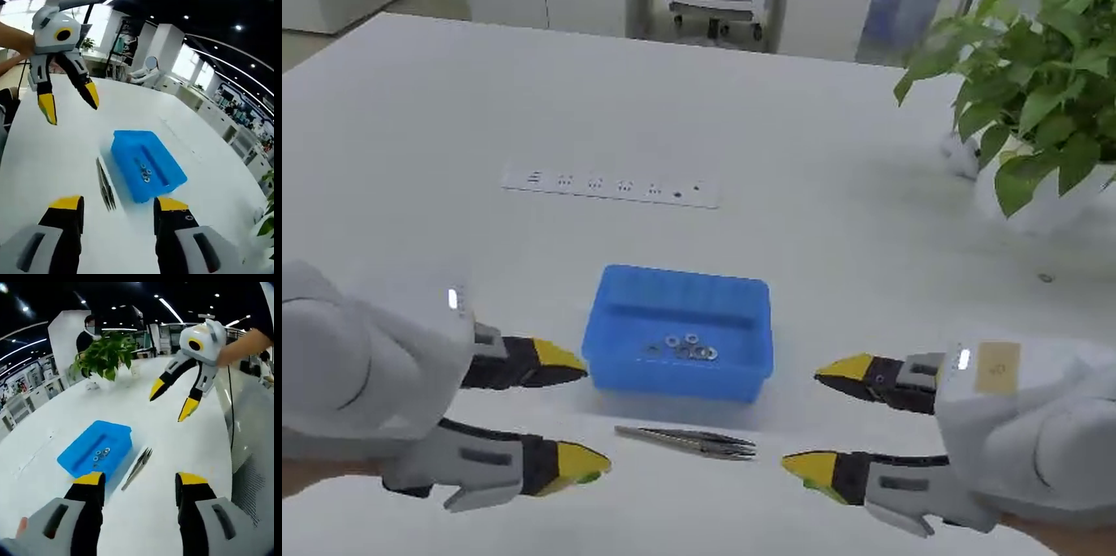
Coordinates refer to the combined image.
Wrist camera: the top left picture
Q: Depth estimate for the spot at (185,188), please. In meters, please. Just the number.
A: 0.32
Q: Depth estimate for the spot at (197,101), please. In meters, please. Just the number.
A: 3.08
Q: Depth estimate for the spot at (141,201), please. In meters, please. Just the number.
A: 0.23
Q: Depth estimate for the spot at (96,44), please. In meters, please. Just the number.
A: 3.09
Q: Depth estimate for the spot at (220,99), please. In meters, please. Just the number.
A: 4.43
